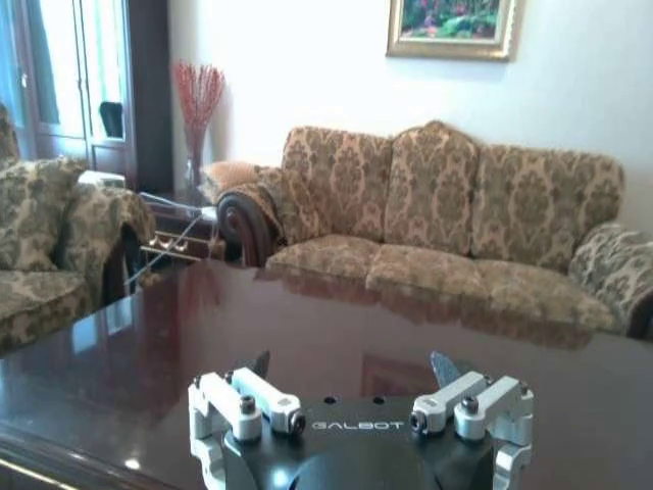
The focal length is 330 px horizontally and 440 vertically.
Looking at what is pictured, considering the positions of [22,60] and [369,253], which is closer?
[369,253]

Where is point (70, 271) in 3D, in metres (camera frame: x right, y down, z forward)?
(-1.017, 0.059, 1.293)

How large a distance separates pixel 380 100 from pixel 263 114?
91.9 centimetres

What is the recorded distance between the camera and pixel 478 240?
1.998 metres

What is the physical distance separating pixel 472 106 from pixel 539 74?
413mm

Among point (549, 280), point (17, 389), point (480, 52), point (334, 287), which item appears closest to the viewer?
point (17, 389)

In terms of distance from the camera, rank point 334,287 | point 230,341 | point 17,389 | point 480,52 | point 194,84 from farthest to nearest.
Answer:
point 194,84
point 480,52
point 334,287
point 230,341
point 17,389

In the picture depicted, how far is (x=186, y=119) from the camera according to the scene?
8.477 feet

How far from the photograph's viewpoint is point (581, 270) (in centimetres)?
173.8

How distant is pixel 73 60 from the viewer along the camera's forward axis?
8.383 ft

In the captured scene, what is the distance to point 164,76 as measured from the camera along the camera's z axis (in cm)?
272.7

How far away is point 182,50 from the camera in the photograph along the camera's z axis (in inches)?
108.09

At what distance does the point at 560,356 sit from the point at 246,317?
880 mm

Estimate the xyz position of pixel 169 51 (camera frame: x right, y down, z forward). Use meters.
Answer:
(-1.334, -1.248, 2.752)

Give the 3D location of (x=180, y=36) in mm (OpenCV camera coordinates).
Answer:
(-1240, -1335, 2733)

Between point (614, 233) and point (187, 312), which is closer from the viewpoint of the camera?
point (187, 312)

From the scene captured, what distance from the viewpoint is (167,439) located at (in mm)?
530

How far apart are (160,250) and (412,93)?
1839 mm

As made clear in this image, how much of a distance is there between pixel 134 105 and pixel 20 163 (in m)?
1.277

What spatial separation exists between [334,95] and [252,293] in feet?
5.533

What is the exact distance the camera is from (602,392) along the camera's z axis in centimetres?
76.7

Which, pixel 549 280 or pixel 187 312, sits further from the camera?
pixel 549 280

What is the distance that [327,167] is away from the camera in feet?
7.303
